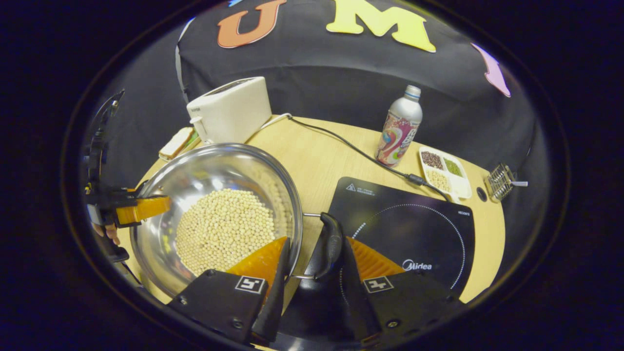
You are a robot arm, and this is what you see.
point (x=192, y=224) depth (from camera):
18.9 cm
point (x=275, y=70) depth from viewpoint:
41.1 cm
greater camera distance (point (x=214, y=180), point (x=295, y=97)):
point (x=295, y=97)
point (x=261, y=126) z-depth:
42.5 cm
